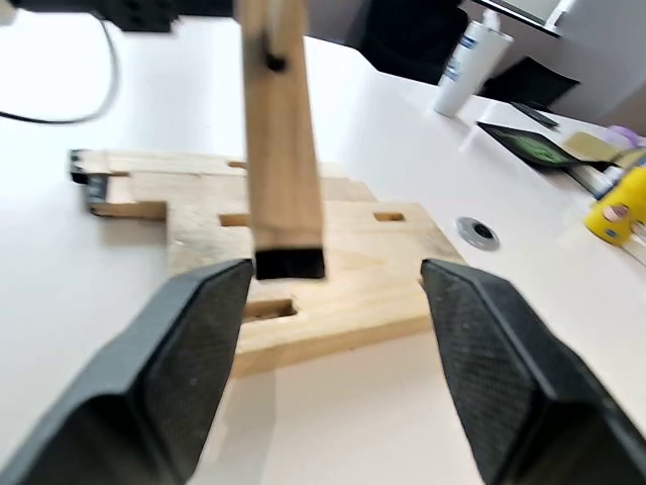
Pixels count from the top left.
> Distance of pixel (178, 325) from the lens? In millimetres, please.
61
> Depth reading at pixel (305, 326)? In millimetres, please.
180
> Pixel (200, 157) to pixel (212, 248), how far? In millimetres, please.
113
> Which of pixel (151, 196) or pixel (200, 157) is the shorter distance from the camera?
pixel (151, 196)
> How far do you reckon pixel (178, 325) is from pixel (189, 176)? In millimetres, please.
217
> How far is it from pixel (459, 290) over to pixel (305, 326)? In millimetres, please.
119
